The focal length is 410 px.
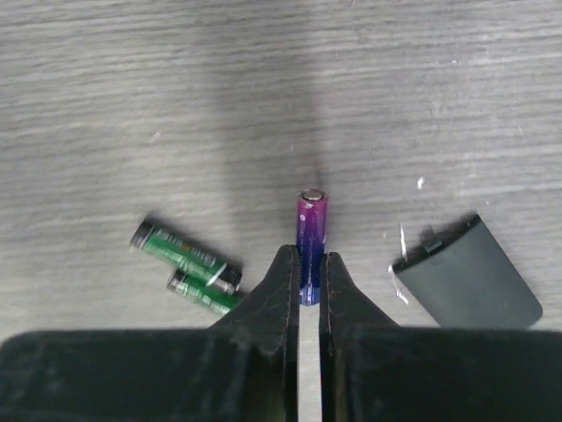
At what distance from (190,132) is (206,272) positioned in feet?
0.17

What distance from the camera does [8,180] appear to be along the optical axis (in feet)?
0.53

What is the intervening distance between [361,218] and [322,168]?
0.03 metres

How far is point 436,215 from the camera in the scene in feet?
0.49

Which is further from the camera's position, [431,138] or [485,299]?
[485,299]

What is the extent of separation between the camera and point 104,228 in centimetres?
16.6

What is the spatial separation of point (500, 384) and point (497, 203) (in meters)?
0.13

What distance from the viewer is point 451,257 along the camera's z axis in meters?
0.15

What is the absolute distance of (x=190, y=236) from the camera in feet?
0.54

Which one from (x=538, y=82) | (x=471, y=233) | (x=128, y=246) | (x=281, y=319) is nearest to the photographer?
(x=281, y=319)

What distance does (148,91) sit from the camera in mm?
140

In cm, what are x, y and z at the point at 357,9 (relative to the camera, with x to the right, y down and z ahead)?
(2.3, -6.1, 12.2)

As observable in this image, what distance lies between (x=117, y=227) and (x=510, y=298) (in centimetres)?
15.8

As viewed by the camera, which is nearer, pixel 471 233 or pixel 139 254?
pixel 471 233

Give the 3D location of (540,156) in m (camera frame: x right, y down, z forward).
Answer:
(0.091, -0.019, 0.135)

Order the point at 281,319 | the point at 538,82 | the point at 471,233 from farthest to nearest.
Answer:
1. the point at 471,233
2. the point at 538,82
3. the point at 281,319

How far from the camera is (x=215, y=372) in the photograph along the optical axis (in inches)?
1.29

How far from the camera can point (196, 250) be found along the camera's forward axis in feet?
0.53

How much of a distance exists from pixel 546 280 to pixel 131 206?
166mm

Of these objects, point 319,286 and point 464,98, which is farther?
point 464,98

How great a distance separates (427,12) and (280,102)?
2.09 inches

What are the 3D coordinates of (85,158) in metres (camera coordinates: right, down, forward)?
(-0.069, -0.018, 0.153)

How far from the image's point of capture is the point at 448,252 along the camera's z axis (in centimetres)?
15.0
